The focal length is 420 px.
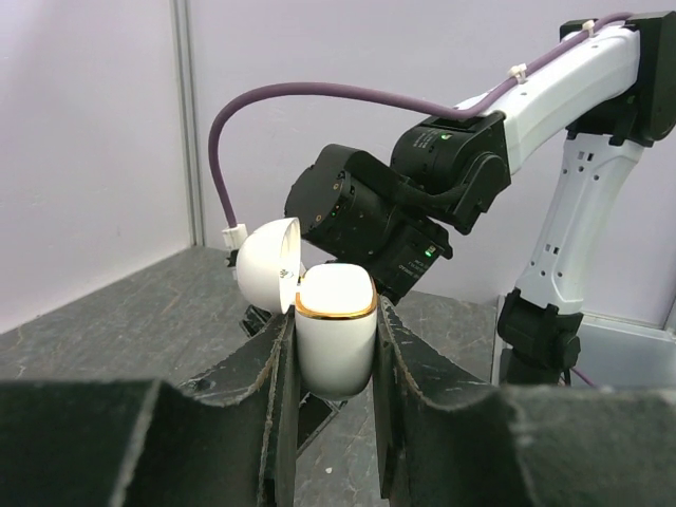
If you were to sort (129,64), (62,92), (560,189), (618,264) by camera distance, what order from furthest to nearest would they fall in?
(129,64) > (618,264) > (62,92) > (560,189)

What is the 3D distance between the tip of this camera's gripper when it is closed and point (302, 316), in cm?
4.4

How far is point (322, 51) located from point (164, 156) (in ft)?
1.354

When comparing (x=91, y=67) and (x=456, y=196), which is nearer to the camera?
(x=456, y=196)

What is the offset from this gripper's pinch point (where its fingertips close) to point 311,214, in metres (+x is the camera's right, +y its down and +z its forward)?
(-0.019, -0.044, 0.108)

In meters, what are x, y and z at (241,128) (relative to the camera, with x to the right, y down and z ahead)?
(-0.226, -0.280, 0.910)

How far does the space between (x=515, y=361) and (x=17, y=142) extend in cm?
78.9

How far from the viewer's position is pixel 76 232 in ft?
2.445

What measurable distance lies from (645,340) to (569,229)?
412 mm

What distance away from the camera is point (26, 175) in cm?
65.0

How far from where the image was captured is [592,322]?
0.744 meters

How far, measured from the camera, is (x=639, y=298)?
0.736m

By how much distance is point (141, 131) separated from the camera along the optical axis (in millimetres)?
838

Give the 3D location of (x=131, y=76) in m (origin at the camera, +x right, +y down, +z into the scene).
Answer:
(-0.410, -0.345, 0.791)

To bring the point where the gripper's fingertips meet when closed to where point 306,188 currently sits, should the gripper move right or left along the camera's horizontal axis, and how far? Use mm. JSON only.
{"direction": "left", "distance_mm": 23}

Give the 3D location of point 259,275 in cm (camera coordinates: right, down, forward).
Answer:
(-2.4, 0.6, 11.7)

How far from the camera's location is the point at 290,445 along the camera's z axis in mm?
101

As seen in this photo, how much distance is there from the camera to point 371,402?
1.733ft

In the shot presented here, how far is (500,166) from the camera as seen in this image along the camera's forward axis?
11.38 inches

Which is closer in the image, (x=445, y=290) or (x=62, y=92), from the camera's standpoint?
(x=62, y=92)

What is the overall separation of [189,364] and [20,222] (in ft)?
1.217

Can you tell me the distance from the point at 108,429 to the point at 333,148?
25.1 cm

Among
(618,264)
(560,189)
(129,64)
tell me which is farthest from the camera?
(129,64)

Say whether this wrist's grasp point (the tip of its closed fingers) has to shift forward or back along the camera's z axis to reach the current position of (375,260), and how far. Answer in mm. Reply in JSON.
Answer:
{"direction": "forward", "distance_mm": 145}

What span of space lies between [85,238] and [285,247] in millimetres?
789

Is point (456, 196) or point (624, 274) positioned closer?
point (456, 196)

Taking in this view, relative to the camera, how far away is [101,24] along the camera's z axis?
28.26 inches
